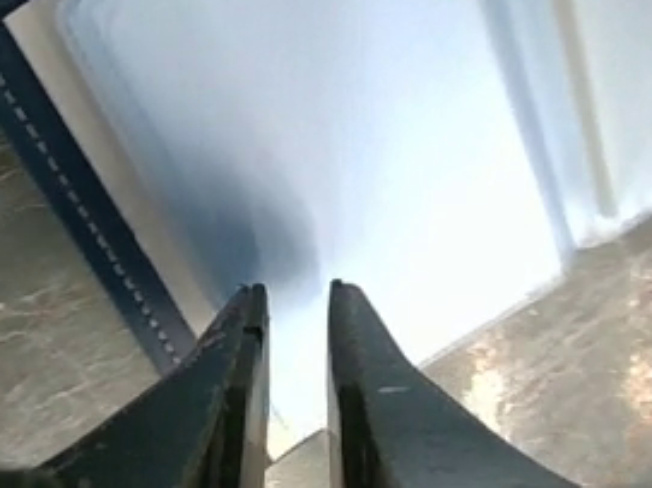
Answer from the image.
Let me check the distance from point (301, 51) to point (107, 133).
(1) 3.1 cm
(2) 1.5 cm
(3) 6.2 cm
(1) 3.1 cm
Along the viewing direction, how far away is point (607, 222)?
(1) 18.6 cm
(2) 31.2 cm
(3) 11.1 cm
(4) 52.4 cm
(1) 18.6 cm
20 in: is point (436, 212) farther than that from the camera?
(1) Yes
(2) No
(2) No
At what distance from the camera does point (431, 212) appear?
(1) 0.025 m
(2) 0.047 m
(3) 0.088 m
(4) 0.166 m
(4) 0.166 m
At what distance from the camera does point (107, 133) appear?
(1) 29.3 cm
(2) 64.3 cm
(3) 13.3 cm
(3) 13.3 cm
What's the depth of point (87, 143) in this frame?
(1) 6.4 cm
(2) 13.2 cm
(2) 13.2 cm
